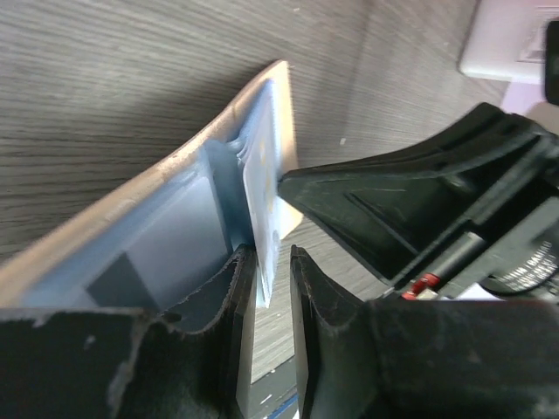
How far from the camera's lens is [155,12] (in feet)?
0.38

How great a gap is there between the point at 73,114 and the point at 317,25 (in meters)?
0.13

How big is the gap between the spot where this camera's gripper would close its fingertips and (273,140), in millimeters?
58

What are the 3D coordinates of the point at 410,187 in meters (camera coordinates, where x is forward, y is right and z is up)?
(0.166, 0.063, 0.012)

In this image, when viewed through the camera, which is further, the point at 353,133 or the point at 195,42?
the point at 353,133

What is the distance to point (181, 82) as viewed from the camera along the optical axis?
0.13 meters

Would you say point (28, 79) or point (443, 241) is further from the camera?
point (443, 241)

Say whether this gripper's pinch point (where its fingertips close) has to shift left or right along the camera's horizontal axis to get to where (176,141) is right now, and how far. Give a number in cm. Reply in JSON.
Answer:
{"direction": "left", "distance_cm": 3.9}

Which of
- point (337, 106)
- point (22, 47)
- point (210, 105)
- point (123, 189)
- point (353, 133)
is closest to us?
point (22, 47)

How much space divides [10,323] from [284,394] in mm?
326

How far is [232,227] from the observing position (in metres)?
0.15

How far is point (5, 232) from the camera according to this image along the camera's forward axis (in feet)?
0.35

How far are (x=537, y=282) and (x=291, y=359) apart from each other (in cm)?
20.1

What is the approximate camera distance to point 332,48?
0.639 ft

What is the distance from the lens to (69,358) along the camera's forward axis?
0.102 feet

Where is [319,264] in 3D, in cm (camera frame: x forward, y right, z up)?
(27.8, 3.1, -4.3)

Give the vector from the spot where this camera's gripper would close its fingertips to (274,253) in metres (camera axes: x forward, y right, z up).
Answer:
(0.033, 0.000, -0.004)

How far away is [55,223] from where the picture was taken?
0.380 ft

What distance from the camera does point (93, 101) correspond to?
0.367 ft

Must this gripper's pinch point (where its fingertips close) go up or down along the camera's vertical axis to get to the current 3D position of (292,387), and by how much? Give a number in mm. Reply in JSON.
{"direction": "down", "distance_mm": 149}

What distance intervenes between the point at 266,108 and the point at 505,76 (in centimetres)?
30.8

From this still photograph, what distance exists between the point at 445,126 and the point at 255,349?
1.072 ft

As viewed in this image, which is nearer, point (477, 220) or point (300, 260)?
point (300, 260)

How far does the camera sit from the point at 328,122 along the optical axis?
218 mm

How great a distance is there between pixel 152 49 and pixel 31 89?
0.04 metres

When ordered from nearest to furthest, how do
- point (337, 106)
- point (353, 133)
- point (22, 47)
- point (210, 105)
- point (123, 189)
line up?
point (22, 47) → point (123, 189) → point (210, 105) → point (337, 106) → point (353, 133)

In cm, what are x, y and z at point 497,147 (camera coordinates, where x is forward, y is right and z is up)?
(14.3, 9.1, 2.7)
